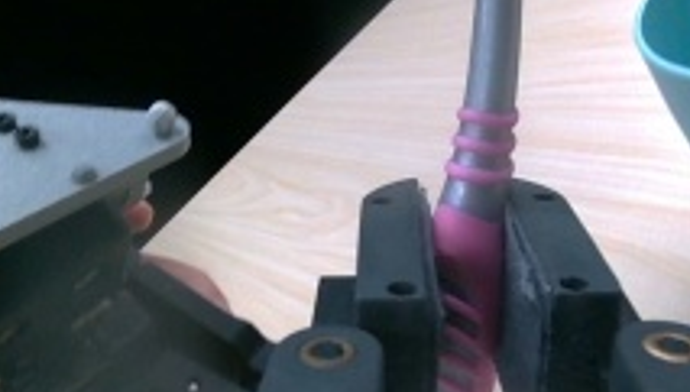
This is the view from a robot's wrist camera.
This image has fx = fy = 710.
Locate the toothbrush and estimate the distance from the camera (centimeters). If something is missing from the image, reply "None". column 497, row 17, 9 centimetres
